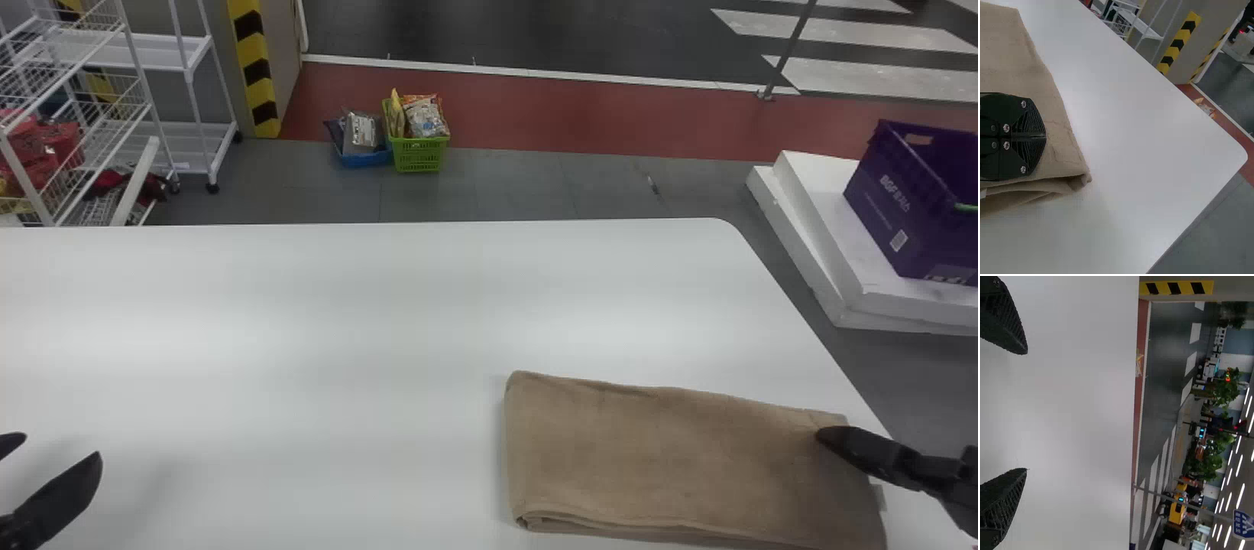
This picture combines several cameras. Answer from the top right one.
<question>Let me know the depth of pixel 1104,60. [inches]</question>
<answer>about 20.5 inches</answer>
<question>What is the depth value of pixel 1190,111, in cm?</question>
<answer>about 52.5 centimetres</answer>
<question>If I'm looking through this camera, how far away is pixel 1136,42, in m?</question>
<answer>about 2.312 metres</answer>
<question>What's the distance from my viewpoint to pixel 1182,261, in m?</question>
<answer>about 1.238 metres</answer>
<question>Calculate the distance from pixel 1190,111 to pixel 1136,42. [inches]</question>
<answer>about 79.2 inches</answer>
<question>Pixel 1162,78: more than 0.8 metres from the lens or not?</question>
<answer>no</answer>
